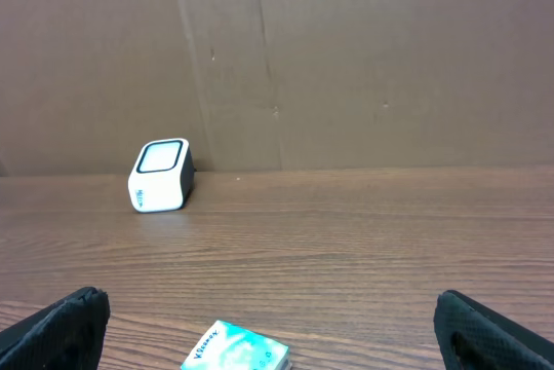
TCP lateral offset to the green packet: left: 0.037 metres
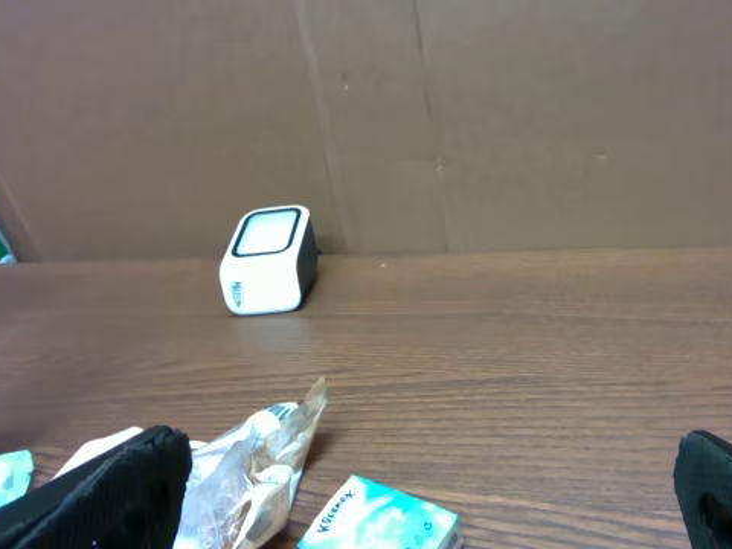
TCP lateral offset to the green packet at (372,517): left: 0.037 metres
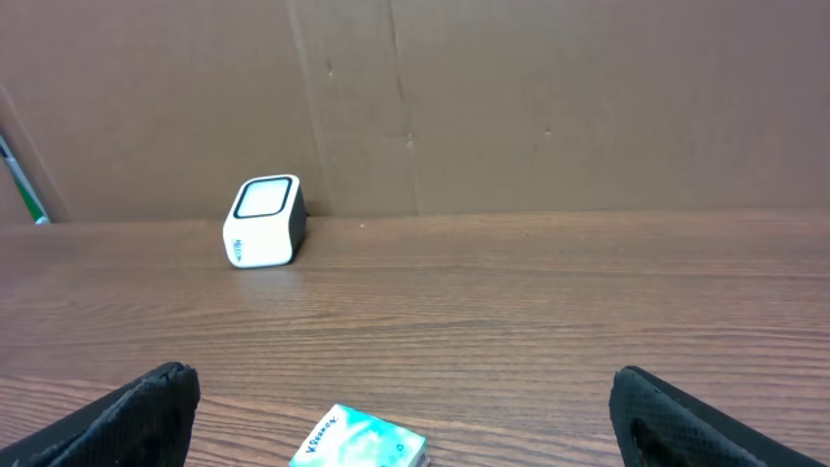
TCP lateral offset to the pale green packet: left: 0.037 metres
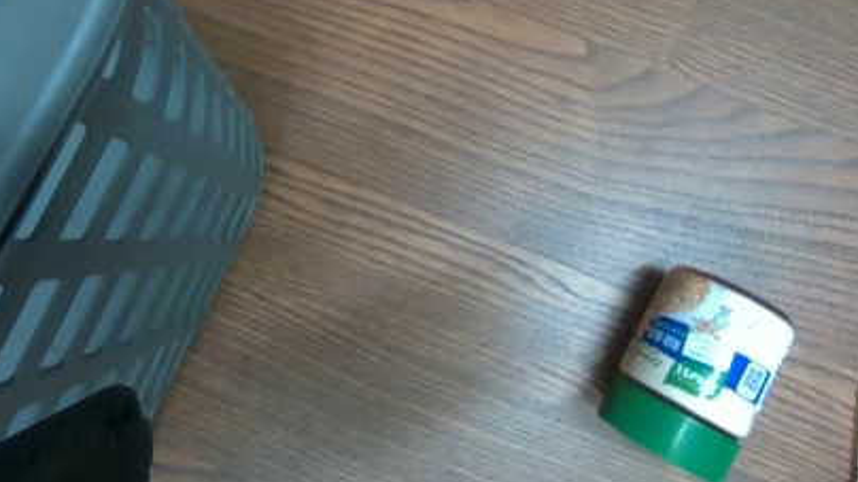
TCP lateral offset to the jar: right: 0.087 metres
